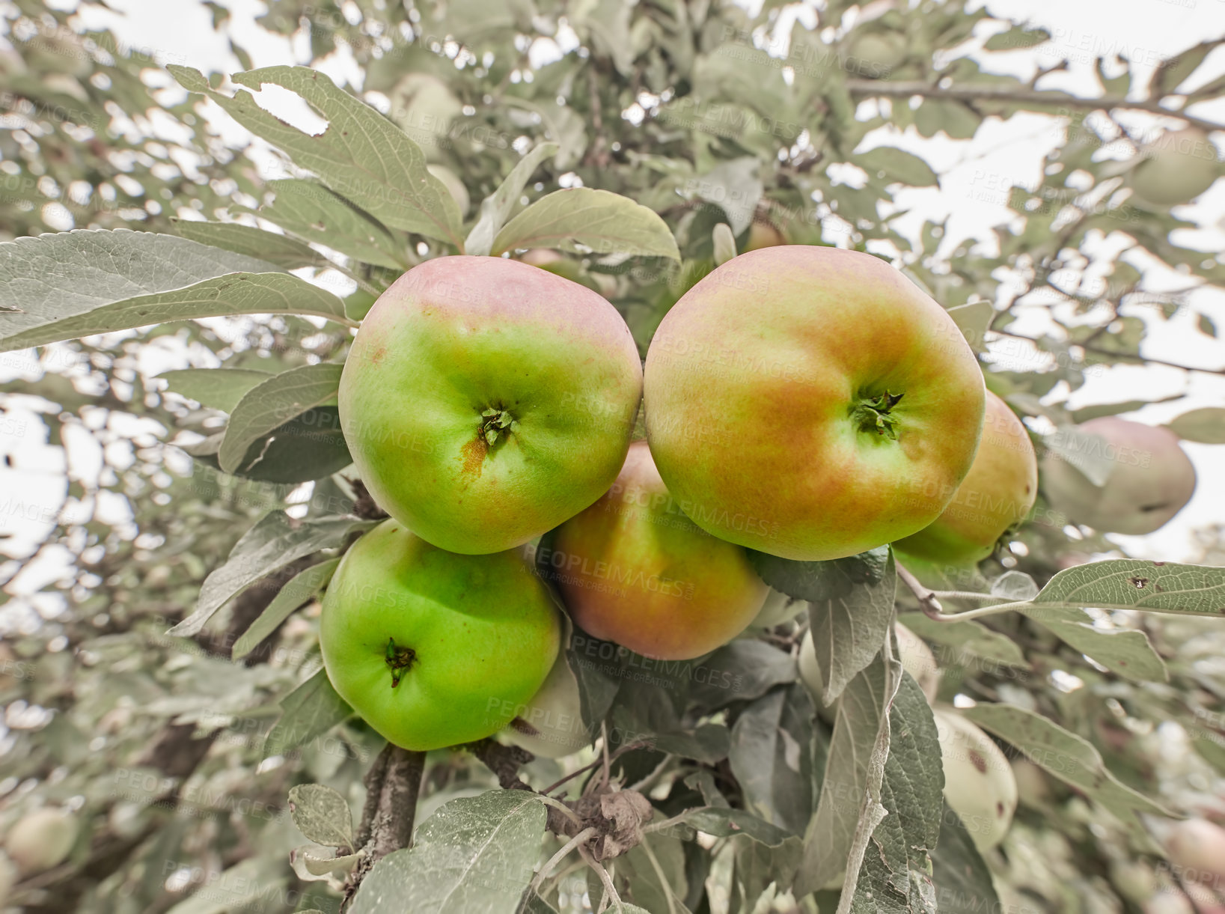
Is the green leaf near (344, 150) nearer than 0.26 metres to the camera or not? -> yes
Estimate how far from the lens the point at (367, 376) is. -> around 0.17 metres
